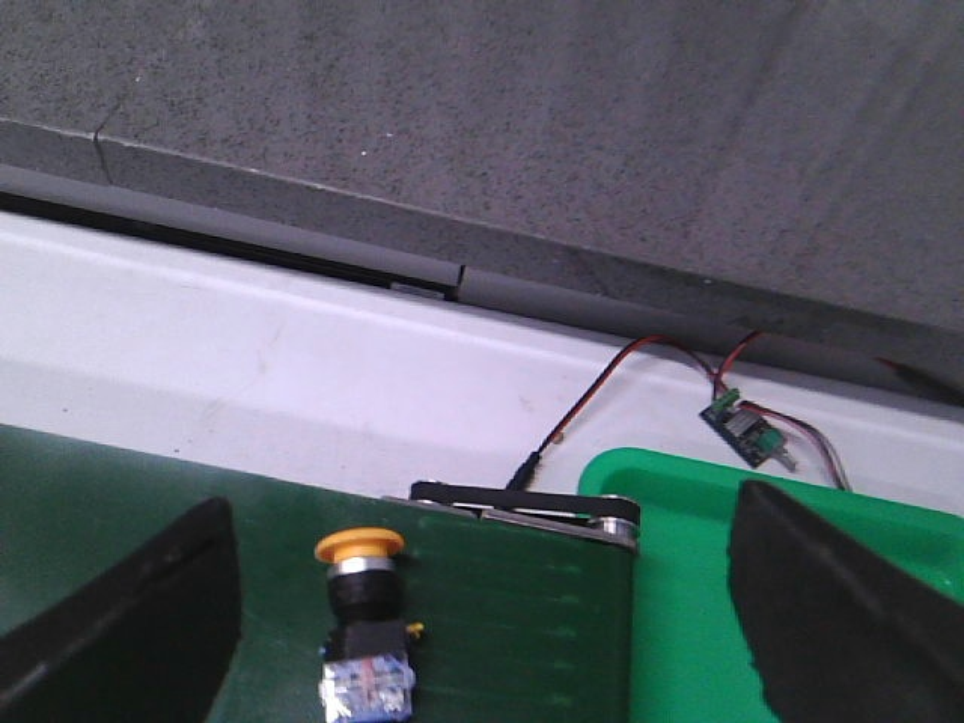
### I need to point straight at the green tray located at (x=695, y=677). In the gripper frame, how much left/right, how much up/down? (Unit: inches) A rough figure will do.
Move the gripper 4 inches to the right and 9 inches down.

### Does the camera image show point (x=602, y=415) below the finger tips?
No.

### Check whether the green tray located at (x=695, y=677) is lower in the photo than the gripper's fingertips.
Yes.

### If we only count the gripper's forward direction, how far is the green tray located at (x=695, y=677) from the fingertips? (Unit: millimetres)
Around 208 millimetres forward.

